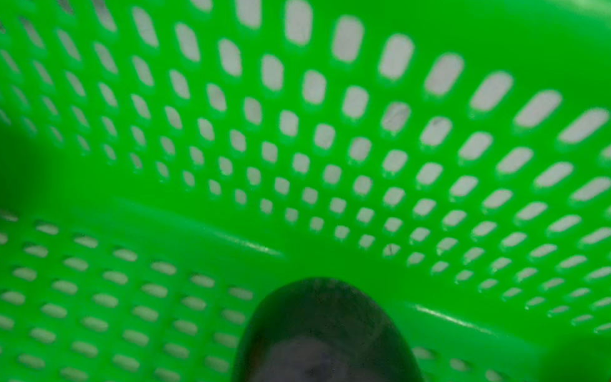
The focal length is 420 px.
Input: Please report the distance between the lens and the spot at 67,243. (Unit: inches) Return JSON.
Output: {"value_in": 5.1}
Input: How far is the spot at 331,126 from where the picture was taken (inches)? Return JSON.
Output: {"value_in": 3.6}
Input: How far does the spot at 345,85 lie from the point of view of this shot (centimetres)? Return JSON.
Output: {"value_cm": 8.1}
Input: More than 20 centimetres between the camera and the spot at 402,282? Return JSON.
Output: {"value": false}
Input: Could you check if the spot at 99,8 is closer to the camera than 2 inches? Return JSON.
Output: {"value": false}
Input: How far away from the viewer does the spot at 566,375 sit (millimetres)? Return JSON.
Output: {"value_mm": 124}
